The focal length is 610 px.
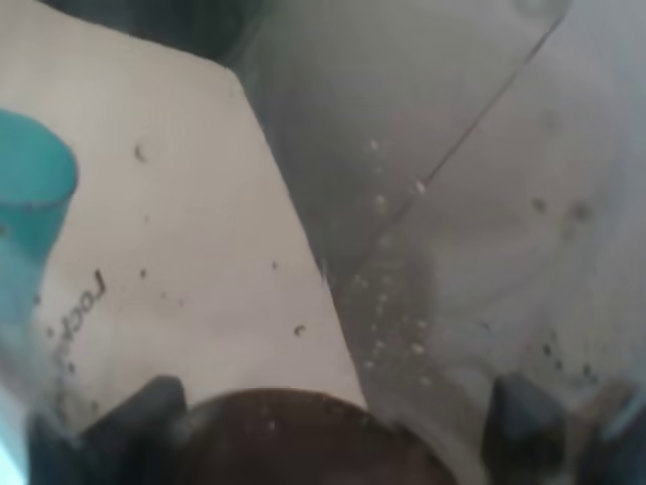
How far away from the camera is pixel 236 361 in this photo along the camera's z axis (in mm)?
373

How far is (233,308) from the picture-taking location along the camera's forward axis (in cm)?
40.8
